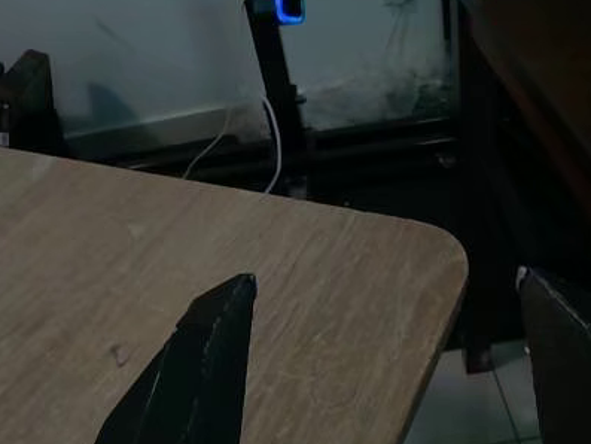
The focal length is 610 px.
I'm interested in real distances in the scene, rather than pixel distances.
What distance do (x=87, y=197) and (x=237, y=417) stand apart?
0.265 metres

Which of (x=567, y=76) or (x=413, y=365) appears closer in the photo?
(x=413, y=365)

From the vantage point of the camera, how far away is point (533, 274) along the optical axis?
10.5 cm

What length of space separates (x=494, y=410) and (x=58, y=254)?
82.9cm

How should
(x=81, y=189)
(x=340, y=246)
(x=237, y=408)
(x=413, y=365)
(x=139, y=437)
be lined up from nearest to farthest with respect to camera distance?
(x=139, y=437)
(x=237, y=408)
(x=413, y=365)
(x=340, y=246)
(x=81, y=189)

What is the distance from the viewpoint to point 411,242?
254 mm

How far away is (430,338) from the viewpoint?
0.213 m

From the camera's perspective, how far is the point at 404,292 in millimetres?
233

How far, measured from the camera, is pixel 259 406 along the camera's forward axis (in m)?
0.209

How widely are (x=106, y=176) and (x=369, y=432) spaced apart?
0.225m

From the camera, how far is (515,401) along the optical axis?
3.141ft

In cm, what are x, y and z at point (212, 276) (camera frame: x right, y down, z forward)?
(-3.5, 2.3, 26.5)

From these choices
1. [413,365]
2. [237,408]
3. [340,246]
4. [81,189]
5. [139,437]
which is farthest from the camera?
[81,189]

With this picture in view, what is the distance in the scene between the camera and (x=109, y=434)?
0.250ft

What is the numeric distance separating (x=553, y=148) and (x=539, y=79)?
1.95 inches

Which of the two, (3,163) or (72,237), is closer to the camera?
(72,237)

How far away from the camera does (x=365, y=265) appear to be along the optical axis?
24.9 centimetres

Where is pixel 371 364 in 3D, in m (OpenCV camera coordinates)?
(0.026, 0.049, 0.211)

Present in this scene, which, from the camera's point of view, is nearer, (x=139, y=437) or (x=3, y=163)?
(x=139, y=437)

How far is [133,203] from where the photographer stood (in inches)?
12.80

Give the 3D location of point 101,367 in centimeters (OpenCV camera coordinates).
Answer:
(-7.2, 5.5, 23.8)

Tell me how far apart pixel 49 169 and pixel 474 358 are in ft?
2.631
